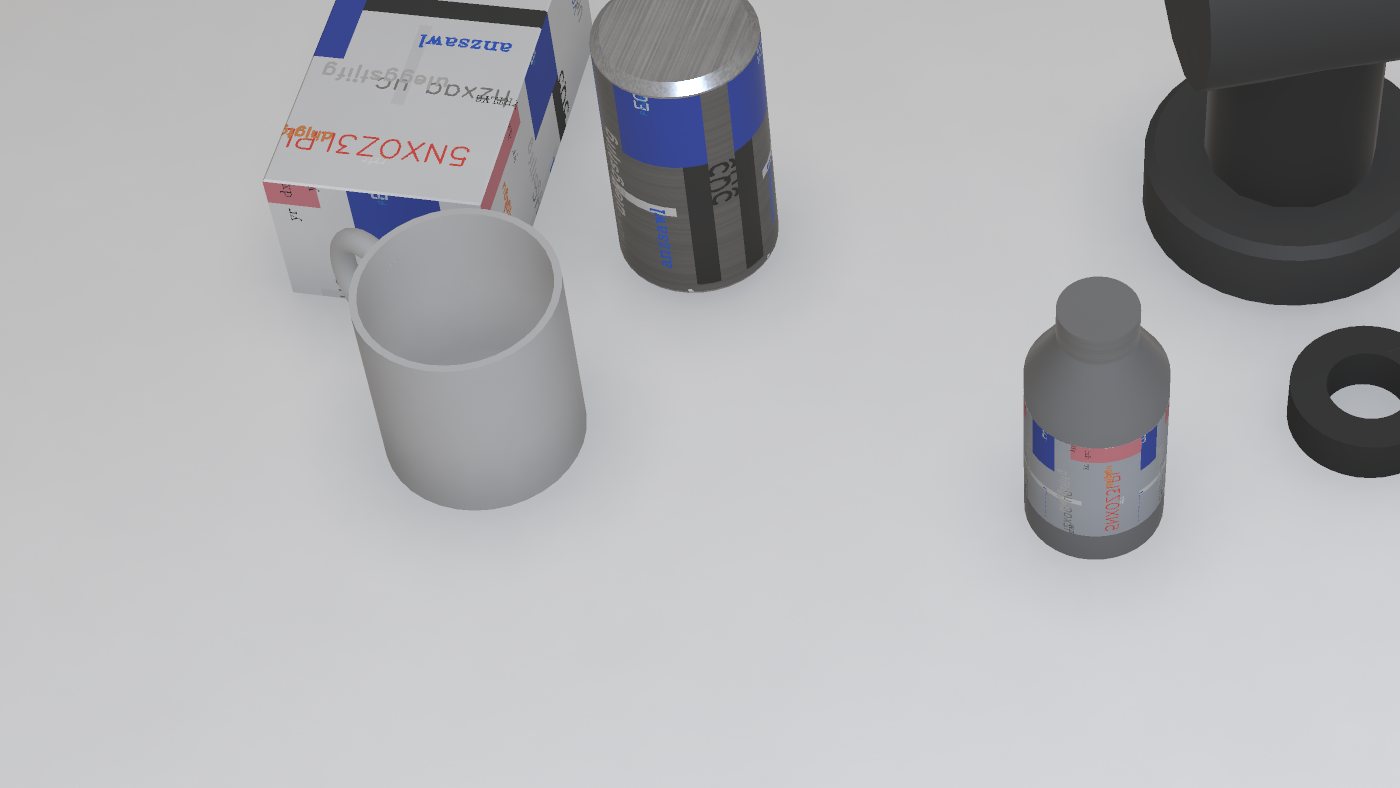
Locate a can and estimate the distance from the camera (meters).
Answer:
(686, 139), 1.225 meters

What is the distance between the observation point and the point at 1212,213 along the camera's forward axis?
1.259m

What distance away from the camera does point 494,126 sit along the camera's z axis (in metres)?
1.273

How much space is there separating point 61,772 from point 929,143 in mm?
444

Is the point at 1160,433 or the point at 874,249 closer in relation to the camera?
the point at 1160,433

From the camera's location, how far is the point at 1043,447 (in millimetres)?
1164

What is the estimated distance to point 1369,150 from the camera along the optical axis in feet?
4.112

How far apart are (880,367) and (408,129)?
21.1 cm

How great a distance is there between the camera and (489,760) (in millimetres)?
1168

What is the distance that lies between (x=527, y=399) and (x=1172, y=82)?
1.095ft

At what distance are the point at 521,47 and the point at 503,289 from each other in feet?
0.360

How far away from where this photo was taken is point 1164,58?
4.468 feet

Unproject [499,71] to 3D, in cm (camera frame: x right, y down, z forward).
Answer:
(-8.1, -13.0, 129.2)

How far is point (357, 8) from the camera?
1.321 metres

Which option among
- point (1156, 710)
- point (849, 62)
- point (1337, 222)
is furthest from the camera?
point (849, 62)

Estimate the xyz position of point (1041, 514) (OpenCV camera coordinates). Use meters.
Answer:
(0.128, 0.045, 1.197)

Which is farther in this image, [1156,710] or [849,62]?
[849,62]

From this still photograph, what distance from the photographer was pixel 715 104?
3.987 ft
